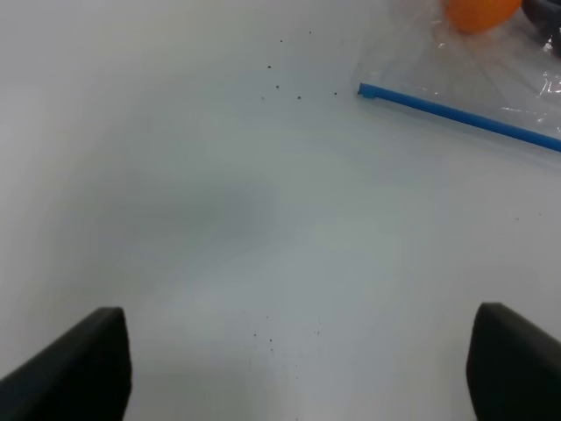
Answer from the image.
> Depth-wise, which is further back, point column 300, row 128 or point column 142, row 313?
point column 300, row 128
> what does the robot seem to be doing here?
probably handling a clear plastic bag
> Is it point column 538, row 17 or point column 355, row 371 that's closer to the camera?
point column 355, row 371
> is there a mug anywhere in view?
no, there's no mug
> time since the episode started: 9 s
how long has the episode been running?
it's been running for 9 seconds.
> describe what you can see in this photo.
a pale, mostly empty surface with a few small dark specks fills most of the view. at the top right there's a clear plastic bag with a blue strip along its edge, with something orange and something dark by it. two dark gripper fingers poke in from the bottom corners.
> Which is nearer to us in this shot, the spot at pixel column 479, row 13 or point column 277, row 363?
point column 277, row 363
